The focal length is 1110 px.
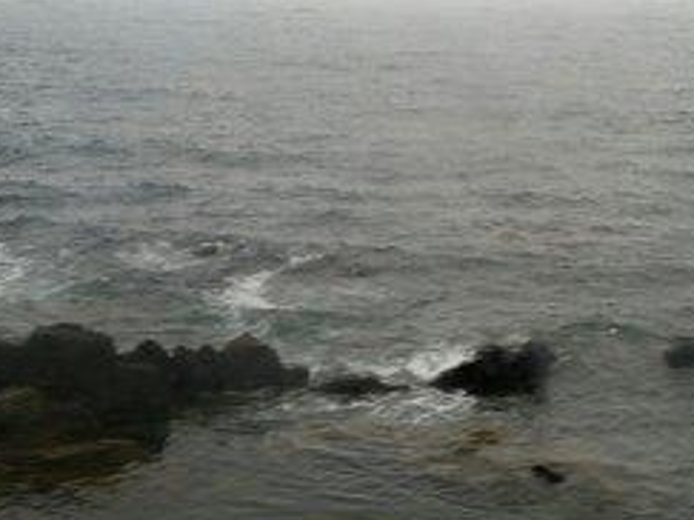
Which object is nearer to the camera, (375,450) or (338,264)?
(375,450)

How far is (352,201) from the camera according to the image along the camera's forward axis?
118ft

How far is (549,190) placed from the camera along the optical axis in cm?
3771

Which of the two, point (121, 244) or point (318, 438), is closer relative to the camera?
point (318, 438)

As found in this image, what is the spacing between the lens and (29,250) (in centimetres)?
2978

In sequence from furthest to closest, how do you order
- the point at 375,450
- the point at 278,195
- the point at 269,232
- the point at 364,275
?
the point at 278,195 > the point at 269,232 > the point at 364,275 > the point at 375,450

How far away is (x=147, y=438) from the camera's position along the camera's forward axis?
55.7 feet

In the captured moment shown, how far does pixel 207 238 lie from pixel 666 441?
16.9 metres

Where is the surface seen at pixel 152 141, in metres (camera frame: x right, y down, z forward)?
(-8.12, -5.05, 49.22)

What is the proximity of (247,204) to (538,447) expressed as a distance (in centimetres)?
2063

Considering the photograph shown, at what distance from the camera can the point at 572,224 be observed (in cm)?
3211

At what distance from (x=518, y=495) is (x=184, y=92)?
57413 millimetres

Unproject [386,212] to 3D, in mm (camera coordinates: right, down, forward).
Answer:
(1246, -1442, 34242)

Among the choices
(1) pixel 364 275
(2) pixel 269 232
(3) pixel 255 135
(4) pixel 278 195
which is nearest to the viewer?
(1) pixel 364 275

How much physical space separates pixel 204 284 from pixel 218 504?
11.4m

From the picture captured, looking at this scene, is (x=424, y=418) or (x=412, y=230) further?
(x=412, y=230)

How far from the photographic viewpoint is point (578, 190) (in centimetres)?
3759

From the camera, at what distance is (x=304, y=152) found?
46225 mm

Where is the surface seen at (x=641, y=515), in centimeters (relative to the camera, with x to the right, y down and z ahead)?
(378, 331, 1403)

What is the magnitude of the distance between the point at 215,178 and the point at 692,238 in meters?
17.6

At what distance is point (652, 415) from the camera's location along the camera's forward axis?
1753 centimetres

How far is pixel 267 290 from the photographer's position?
83.8 ft

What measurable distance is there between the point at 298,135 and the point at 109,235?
69.0 ft
